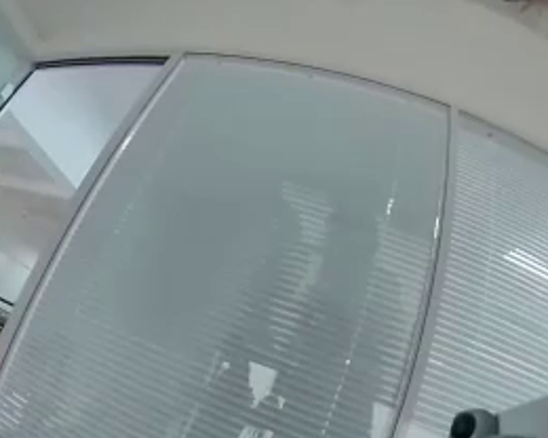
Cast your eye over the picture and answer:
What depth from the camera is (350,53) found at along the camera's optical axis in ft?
4.233

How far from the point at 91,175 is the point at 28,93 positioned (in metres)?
1.175

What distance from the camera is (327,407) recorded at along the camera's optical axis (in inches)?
26.94

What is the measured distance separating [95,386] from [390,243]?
0.927 m

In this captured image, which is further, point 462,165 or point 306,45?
point 306,45

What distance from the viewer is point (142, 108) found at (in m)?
1.225

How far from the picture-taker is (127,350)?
731 millimetres

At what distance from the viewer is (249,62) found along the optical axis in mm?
1373

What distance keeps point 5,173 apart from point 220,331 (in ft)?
7.454

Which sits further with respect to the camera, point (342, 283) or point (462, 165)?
point (462, 165)

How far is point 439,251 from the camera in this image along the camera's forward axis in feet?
3.071

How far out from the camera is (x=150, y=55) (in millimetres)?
1442

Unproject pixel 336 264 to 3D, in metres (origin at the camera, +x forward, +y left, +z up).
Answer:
(0.893, -0.173, -0.120)

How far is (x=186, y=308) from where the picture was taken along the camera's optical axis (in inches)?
31.66

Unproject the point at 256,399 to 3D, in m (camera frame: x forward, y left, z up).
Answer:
(0.685, 0.033, -0.431)

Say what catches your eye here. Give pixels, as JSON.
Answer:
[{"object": "glass wall", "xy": [258, 325]}]

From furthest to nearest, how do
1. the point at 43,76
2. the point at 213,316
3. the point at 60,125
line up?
the point at 60,125, the point at 43,76, the point at 213,316

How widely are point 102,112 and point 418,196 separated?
1.604 meters
